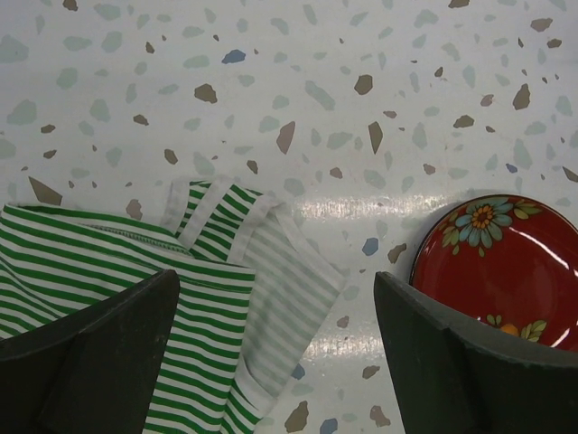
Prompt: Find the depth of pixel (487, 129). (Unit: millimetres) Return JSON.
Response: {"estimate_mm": 299}

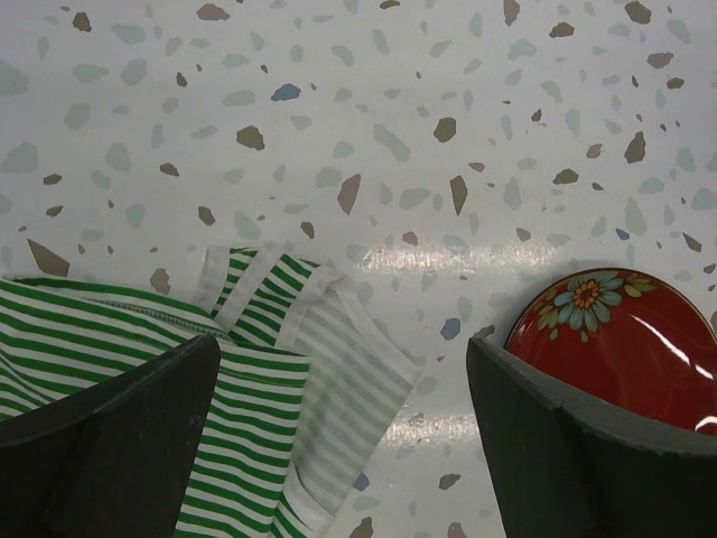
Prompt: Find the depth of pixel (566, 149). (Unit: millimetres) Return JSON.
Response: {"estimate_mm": 306}

